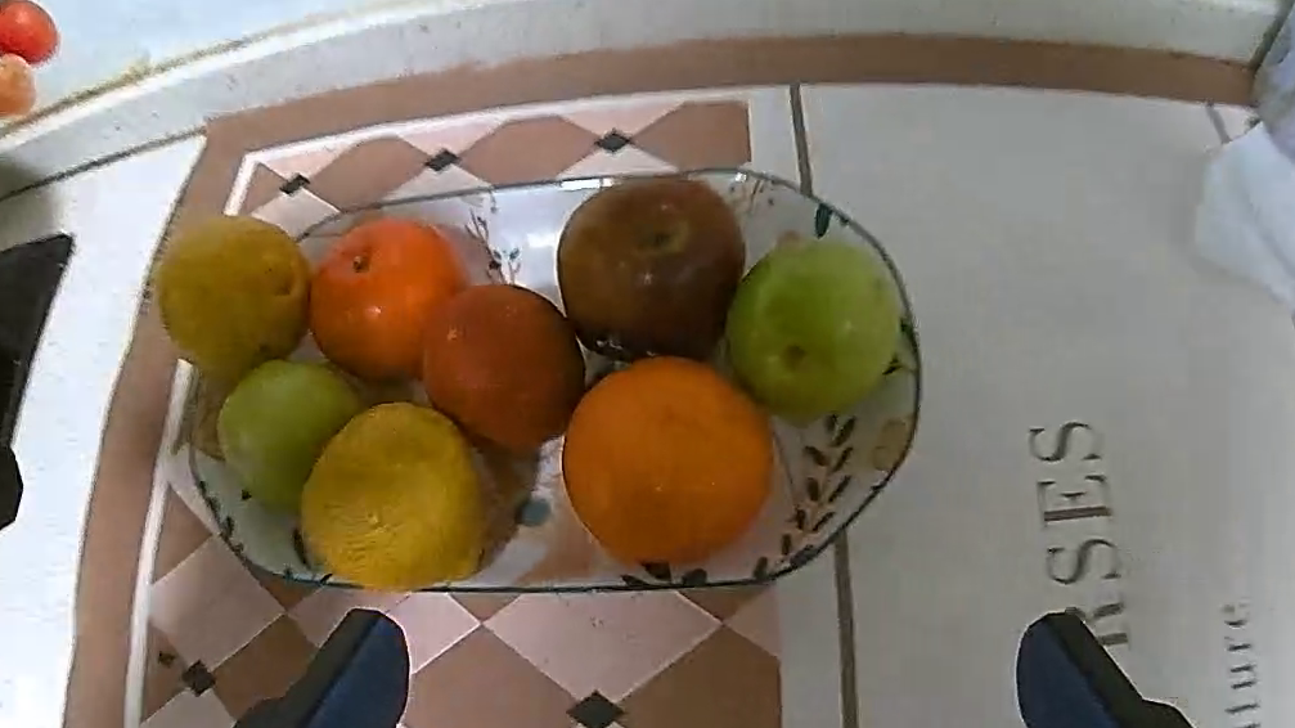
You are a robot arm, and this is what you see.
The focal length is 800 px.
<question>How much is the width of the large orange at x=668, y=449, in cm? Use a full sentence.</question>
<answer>The large orange at x=668, y=449 is roughly 6.1 centimetres across.</answer>
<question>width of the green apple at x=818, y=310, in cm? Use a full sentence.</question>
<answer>The green apple at x=818, y=310 is roughly 5.4 centimetres across.</answer>
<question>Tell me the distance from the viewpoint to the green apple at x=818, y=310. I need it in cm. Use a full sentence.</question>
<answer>The green apple at x=818, y=310 appears at a camera distance of 23.0 centimetres.</answer>
